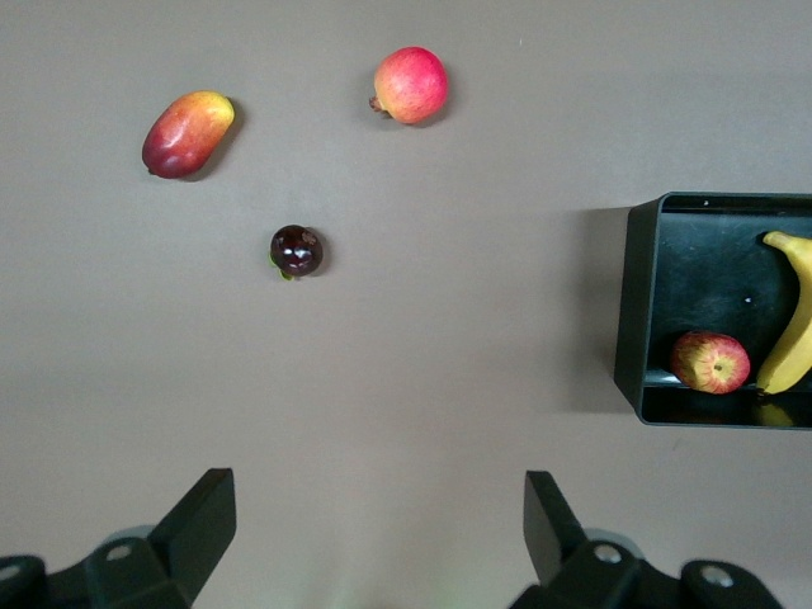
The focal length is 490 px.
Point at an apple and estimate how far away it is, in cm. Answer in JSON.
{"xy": [711, 363], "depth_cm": 53.6}
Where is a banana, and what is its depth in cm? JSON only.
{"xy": [793, 330], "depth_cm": 56.3}
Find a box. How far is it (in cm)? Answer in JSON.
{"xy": [638, 305], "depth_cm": 52.9}
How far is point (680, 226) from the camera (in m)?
0.577
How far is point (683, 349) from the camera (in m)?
0.559
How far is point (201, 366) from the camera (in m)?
0.642
